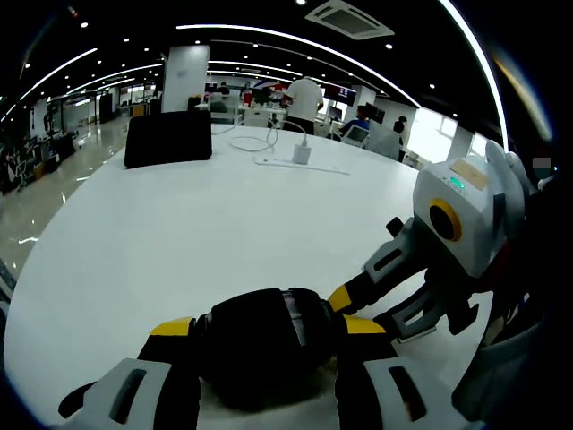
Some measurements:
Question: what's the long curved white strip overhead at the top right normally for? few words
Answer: Lighting the room

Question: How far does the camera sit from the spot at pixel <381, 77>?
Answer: Approximately 324.9 centimetres

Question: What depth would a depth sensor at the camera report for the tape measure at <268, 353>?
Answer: Approximately 6.7 centimetres

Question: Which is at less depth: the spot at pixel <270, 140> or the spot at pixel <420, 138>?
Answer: The spot at pixel <270, 140>

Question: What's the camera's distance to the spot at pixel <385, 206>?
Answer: Approximately 40.9 centimetres

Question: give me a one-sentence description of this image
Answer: A fisheye view across a white table in an open office, with grey and yellow-tipped gripper fingers around a dark object in front, another gripper at the right, and people in the background.

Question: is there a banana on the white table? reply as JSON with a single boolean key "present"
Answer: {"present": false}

